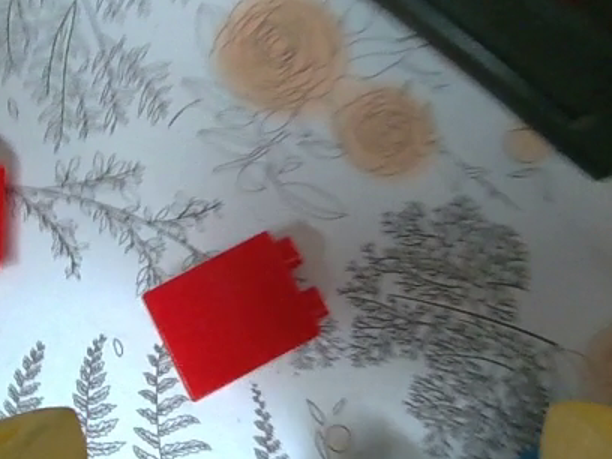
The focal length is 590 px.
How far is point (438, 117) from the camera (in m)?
0.18
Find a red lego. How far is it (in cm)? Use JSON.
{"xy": [231, 314], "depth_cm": 15.5}
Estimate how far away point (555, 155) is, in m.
0.18
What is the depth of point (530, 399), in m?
0.17
